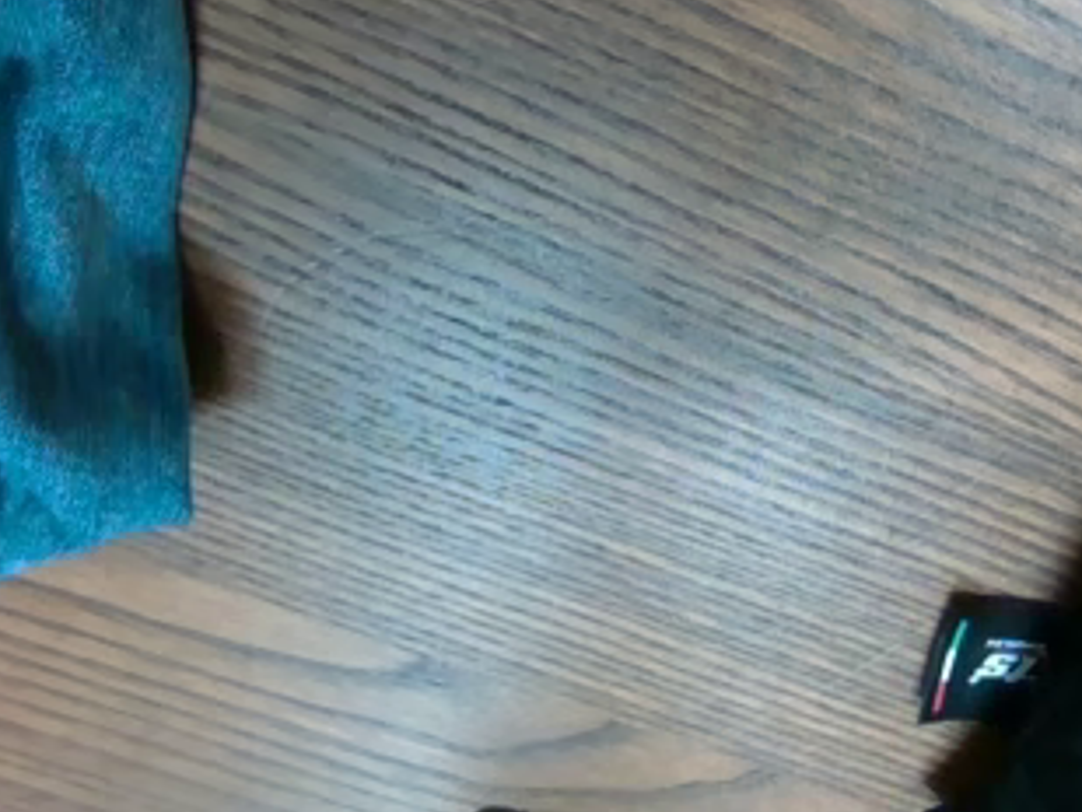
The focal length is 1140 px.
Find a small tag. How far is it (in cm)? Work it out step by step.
Location: (989, 666)
Edges: (931, 651), (1040, 675)
Apparent span = √((1040 - 931)² + (675 - 651)²) = 112 px
Actual span ≈ 2.0 cm
Depth = focal length × actual span / apparent span = 1140 × 2.0 / 112 = 20.4 cm
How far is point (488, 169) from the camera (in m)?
0.15
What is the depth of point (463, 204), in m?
0.16
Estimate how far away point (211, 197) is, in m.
0.16
